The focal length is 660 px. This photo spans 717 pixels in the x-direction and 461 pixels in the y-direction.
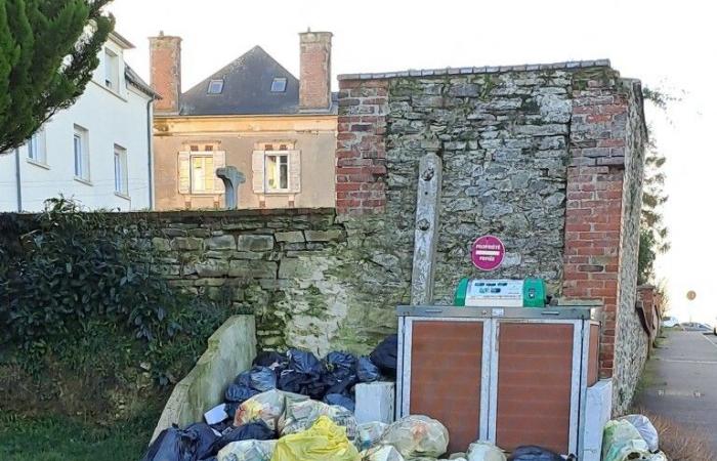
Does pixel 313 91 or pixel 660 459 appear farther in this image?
pixel 313 91

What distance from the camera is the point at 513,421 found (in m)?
4.52

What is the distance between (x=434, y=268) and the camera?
5727 mm

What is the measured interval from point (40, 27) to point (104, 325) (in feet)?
8.15

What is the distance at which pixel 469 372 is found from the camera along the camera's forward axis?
459cm

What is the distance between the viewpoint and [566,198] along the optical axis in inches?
214

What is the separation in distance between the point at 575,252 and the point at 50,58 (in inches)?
169

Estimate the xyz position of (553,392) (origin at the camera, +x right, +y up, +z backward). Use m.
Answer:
(1.30, -1.08, -4.43)

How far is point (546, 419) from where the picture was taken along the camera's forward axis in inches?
175

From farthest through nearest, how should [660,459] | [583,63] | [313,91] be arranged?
[313,91], [583,63], [660,459]

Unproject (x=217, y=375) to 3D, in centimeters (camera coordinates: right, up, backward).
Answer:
(-113, -116, -530)

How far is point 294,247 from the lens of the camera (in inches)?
236

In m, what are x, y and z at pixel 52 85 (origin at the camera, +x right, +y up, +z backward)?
(-2.39, 1.13, -5.19)

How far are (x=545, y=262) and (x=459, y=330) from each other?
131 centimetres

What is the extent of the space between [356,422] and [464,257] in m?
1.74

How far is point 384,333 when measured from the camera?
5793mm

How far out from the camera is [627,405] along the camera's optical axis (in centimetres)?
711

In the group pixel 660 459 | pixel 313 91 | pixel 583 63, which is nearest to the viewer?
pixel 660 459

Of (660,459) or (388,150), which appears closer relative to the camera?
(660,459)

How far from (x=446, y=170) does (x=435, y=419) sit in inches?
84.2

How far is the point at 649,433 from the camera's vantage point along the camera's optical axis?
4727 mm

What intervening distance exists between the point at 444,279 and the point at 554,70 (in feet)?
6.43

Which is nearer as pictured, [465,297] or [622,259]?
[465,297]
